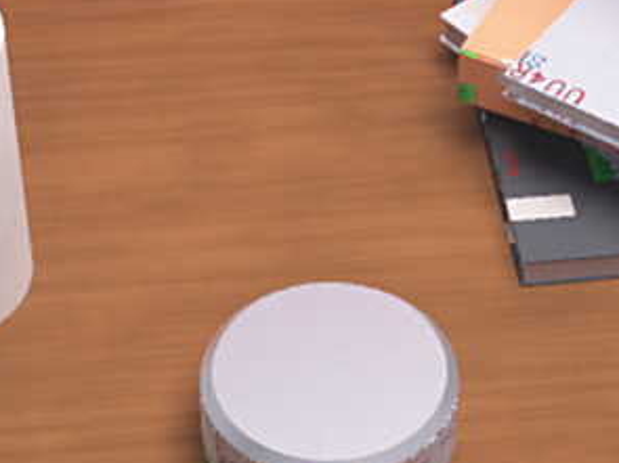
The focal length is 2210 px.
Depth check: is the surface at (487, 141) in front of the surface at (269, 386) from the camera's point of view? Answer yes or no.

No.

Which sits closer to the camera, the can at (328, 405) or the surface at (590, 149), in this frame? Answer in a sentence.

Depth-wise, of the can at (328, 405) and the surface at (590, 149), the nearer is the can at (328, 405).

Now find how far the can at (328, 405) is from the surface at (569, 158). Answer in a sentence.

Between the surface at (569, 158) and the can at (328, 405), the distance is 16.9 cm.

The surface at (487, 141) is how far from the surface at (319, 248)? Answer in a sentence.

Going straight from the surface at (319, 248) to the surface at (487, 141) covers 8.6 cm.

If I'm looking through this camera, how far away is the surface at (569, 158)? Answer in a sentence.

The camera sees the surface at (569, 158) at a depth of 83.2 cm.

